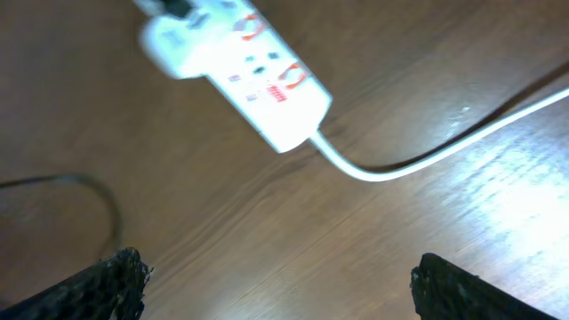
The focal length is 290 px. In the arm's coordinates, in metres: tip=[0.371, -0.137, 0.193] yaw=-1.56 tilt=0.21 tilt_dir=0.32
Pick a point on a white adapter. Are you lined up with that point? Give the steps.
White adapter: at (208, 38)
Spot straight below the gripper: (295, 147)
Offset right in the image ≈ -0.066 m
Offset up in the image ≈ 0.094 m
Image right, in the arm's axes = (cos(yaw), sin(yaw)) = (cos(-1.56), sin(-1.56)) = (0.011, -1.000)
Image up, in the arm's axes = (-sin(yaw), cos(yaw)) = (1.000, 0.011)
Move = offset right × image right + offset up × image up = -0.066 × (0.011, -1.000) + 0.094 × (1.000, 0.011) = (0.093, 0.067) m
New position = tip + move = (0.371, -0.137) + (0.093, 0.067) = (0.464, -0.070) m
Distance to move = √(0.093² + 0.067²) = 0.115 m
Lined up (within 0.02 m)? 0.115 ≥ 0.02, so no
